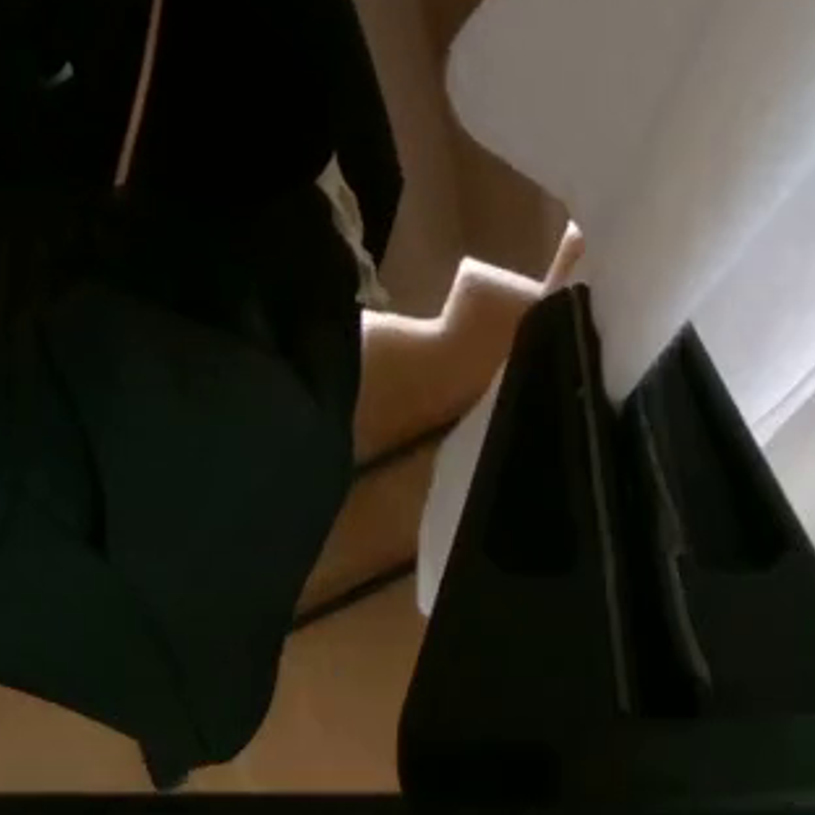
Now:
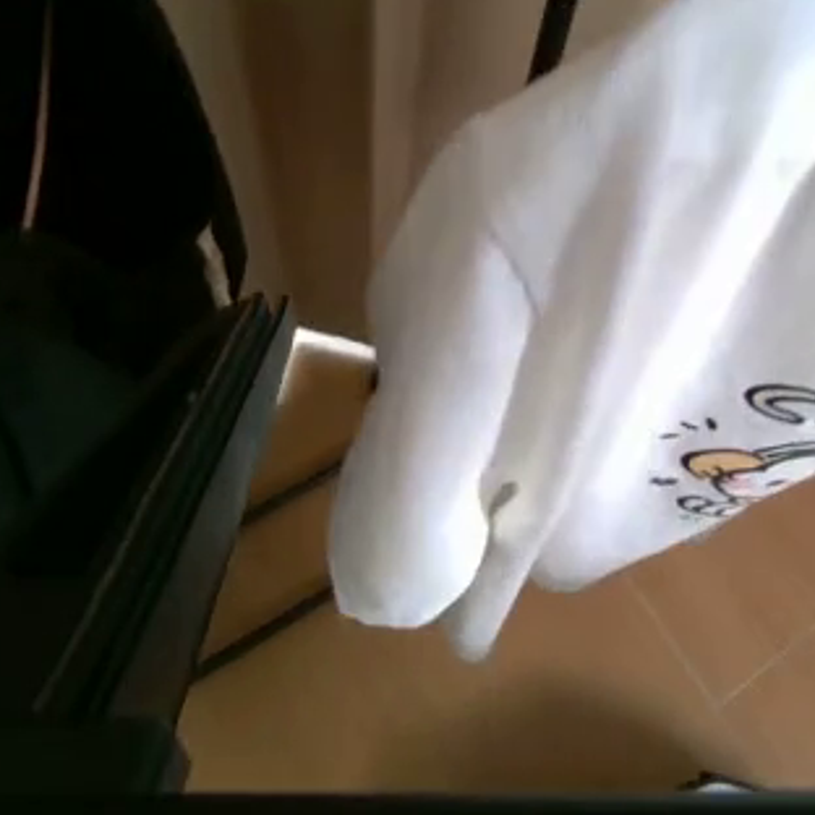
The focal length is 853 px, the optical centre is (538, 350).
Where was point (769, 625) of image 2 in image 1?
out of view
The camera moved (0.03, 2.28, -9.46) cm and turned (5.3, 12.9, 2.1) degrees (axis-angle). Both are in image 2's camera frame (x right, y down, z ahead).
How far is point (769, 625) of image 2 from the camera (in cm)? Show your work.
In image 1: out of view, so can't triangulate
Depth by eye ≈ 139.7 cm
